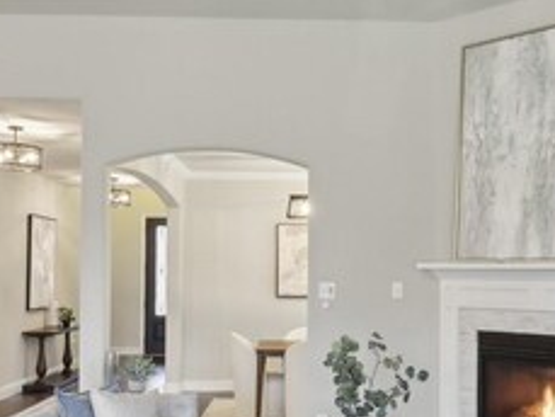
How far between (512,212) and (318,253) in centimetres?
141

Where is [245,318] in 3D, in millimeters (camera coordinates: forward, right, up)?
(8870, -359, -1369)

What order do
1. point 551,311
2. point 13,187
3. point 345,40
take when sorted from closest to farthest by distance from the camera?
1. point 551,311
2. point 345,40
3. point 13,187

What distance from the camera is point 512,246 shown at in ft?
15.5

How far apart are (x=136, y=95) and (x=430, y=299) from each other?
102 inches

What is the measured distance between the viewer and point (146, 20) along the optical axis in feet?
17.9

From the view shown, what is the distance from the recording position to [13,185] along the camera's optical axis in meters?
8.75

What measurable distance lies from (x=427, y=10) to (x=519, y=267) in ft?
6.26

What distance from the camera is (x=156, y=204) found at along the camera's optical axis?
11270mm

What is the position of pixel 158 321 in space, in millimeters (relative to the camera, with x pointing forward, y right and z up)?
(11429, -1814, -1791)

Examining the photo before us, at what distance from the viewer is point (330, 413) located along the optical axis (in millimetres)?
5262

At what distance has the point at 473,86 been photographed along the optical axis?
5074mm

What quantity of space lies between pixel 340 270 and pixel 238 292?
148 inches

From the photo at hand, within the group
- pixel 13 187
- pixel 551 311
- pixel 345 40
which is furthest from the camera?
pixel 13 187

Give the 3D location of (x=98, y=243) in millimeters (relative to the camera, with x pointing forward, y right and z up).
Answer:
(5386, -1278, -274)

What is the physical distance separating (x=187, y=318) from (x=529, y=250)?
517cm

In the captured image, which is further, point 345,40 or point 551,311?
point 345,40

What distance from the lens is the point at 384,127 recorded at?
17.6 ft

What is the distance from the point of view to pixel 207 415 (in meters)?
7.18

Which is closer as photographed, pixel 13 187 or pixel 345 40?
pixel 345 40

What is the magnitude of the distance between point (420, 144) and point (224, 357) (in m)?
4.57

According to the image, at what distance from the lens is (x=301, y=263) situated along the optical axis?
29.1 feet
